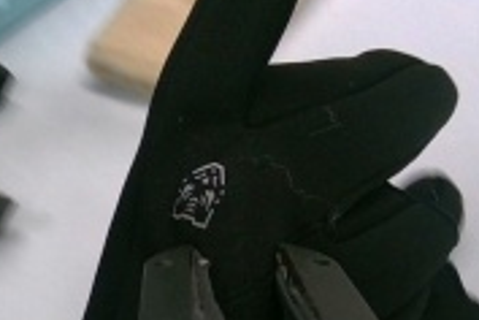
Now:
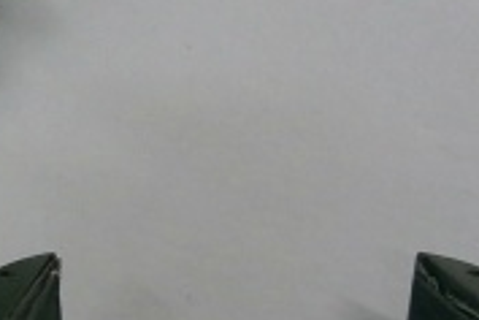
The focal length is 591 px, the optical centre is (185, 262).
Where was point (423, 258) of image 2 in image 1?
on the gripper
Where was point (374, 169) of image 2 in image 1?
out of view
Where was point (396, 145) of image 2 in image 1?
out of view
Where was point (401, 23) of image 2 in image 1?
out of view
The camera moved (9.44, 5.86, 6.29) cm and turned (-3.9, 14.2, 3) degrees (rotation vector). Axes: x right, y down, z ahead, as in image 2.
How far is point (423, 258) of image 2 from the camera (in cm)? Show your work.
Same point in image 1: it moves with the camera, so can't triangulate
Depth ~ 9.2 cm
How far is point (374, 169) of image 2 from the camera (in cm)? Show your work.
Same point in image 1: out of view, so can't triangulate
Depth ~ 13.3 cm
